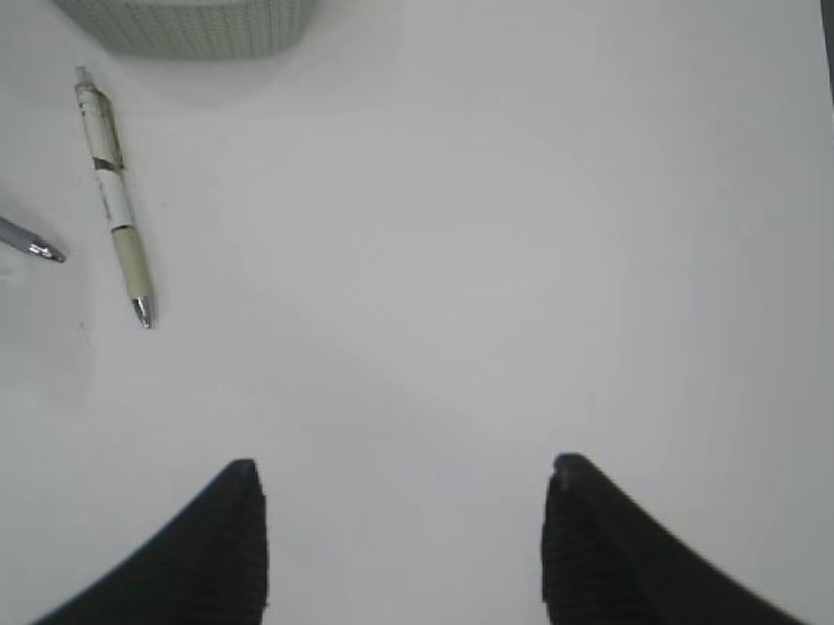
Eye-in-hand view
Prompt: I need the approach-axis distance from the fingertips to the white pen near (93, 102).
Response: 31.6 centimetres

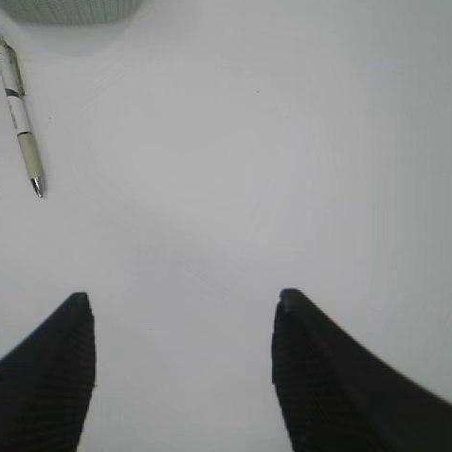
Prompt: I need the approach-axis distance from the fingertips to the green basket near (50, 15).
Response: 32.2 centimetres

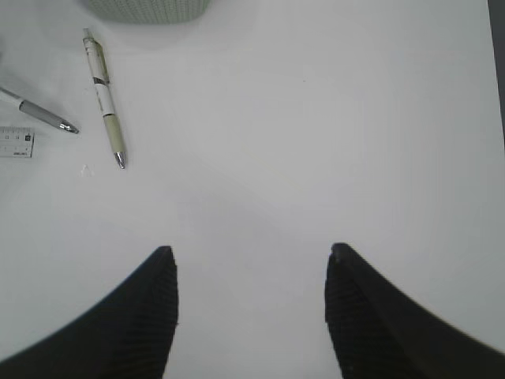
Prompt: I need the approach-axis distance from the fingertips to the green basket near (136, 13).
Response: 31.5 centimetres

